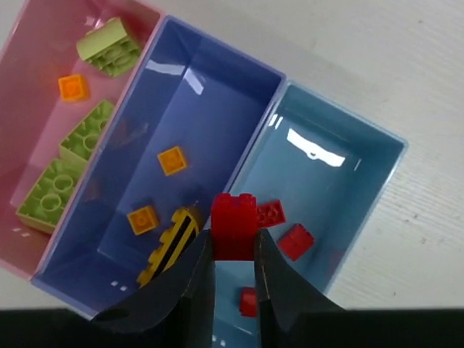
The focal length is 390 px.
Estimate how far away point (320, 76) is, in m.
0.278
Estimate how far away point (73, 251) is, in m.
0.243
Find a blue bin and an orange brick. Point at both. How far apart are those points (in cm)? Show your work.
Blue bin: at (201, 97), depth: about 27.7 cm
Orange brick: at (73, 87), depth: about 27.2 cm
Gap in the image plane: about 8.9 cm
Depth gap = 27.7 - 27.2 = 0.5 cm
Straight-line distance = sqrt(gap in the image plane^2 + depth gap^2) = sqrt(8.9^2 + 0.5^2) = 8.9 cm
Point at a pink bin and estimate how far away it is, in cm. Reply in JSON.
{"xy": [21, 120], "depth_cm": 25.2}
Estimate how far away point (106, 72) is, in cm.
26.9
